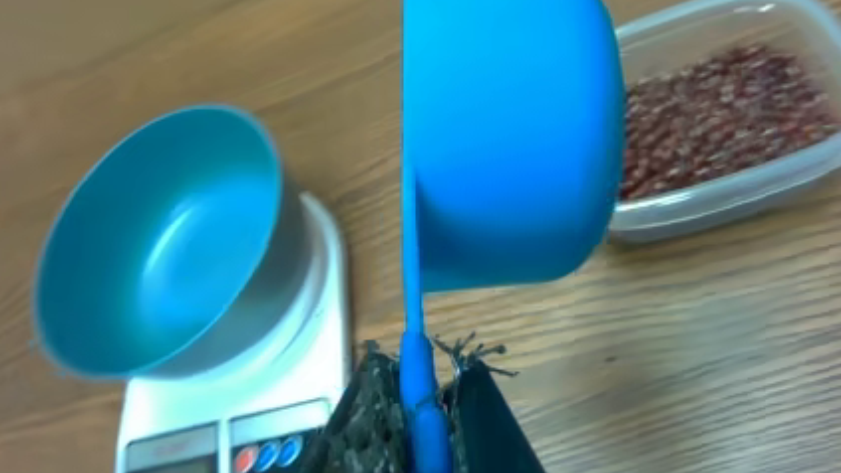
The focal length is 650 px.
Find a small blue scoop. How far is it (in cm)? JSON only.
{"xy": [511, 54], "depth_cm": 11.4}
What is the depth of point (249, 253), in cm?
41.8
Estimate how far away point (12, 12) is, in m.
0.629
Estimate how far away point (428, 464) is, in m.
0.068
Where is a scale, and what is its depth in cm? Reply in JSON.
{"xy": [219, 426], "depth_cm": 37.8}
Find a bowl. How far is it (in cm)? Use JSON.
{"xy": [171, 269], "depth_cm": 43.0}
